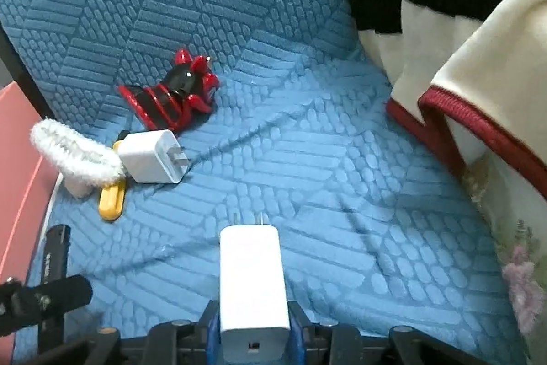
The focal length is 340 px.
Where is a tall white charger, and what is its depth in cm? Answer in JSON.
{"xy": [252, 284], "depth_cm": 13.1}
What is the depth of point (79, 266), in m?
0.250
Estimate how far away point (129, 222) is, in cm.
26.3
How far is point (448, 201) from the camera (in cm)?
19.0
